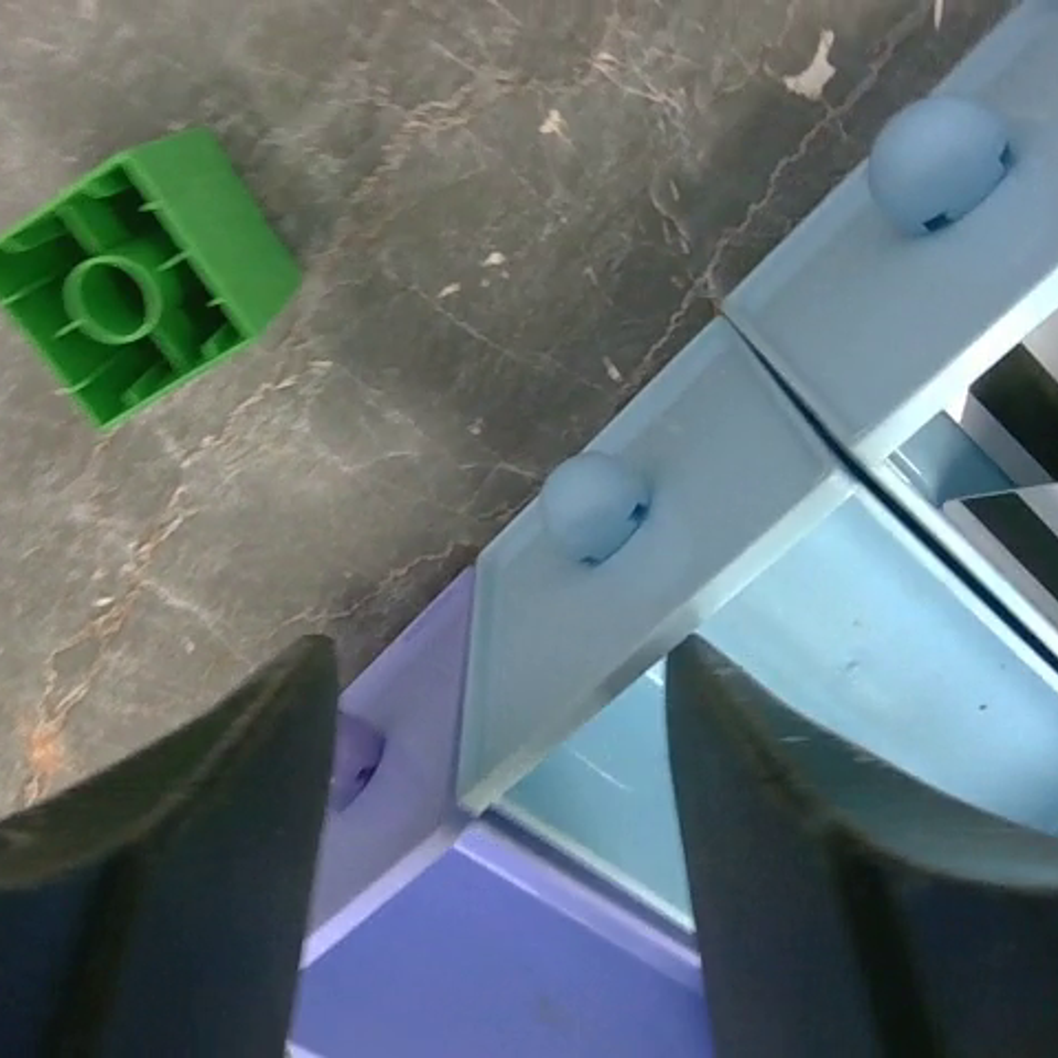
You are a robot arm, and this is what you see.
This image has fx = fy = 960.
- I need the length of the green block. Use a full sentence.
- Based on the photo, the length of the green block is estimated at 4.5 cm.
